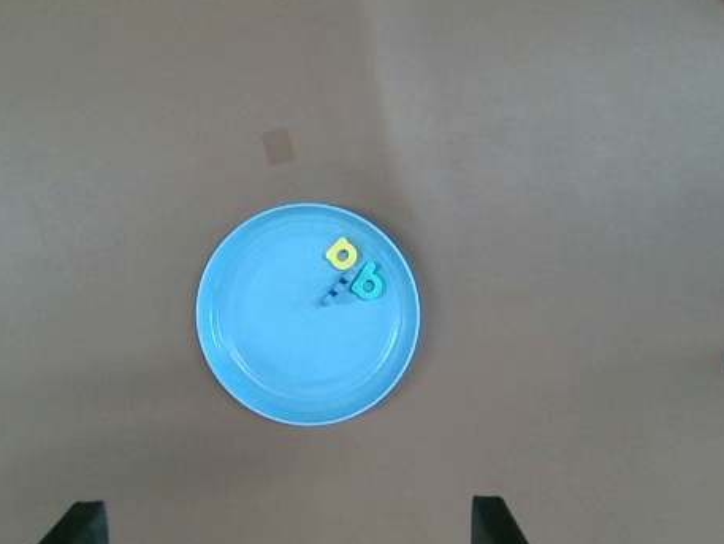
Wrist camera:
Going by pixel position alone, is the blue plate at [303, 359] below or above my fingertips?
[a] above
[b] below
[a]
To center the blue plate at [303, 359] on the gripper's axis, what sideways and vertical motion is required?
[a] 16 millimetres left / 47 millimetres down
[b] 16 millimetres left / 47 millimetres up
[a]
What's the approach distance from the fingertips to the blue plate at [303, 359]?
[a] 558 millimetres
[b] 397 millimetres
[b]
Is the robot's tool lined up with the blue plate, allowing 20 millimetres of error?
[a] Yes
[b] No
[b]
